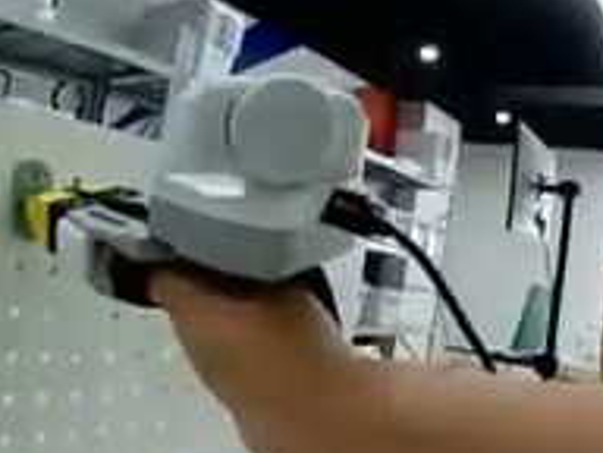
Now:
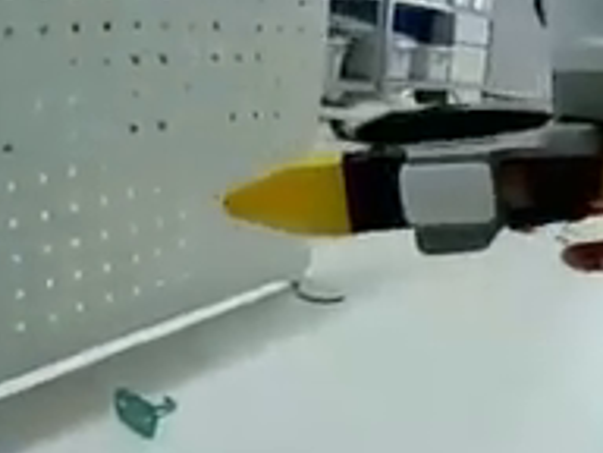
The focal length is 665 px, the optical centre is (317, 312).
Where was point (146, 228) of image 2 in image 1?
out of view
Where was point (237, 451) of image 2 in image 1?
out of view
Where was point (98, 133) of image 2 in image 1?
[153, 425]
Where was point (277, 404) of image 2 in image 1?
out of view
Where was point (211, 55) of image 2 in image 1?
hidden
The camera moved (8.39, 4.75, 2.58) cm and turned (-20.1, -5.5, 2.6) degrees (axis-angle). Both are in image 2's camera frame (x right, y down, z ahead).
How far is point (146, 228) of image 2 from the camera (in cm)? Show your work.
Match in image 1: out of view, so can't triangulate
Estimated depth ~ 51.1 cm
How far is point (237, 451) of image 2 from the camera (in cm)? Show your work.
Match in image 1: out of view, so can't triangulate
Estimated depth ~ 42.3 cm
